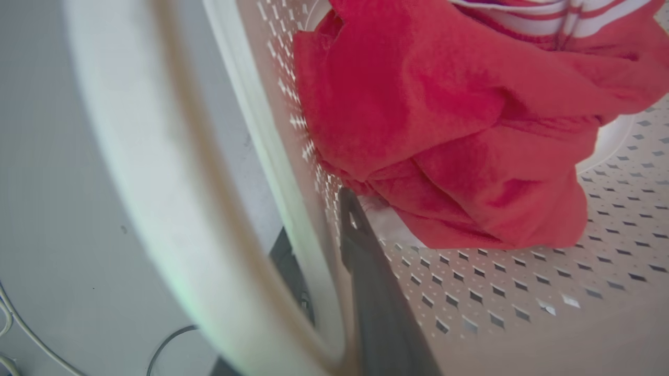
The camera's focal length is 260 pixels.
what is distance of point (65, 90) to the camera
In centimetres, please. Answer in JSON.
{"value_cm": 36.5}
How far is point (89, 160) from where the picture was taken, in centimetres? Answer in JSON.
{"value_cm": 38.5}
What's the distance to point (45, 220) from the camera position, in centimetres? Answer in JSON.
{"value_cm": 38.6}
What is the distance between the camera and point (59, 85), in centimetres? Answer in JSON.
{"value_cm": 36.4}
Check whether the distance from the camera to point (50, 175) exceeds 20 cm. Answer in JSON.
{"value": true}
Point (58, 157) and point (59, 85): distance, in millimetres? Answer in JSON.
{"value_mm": 110}
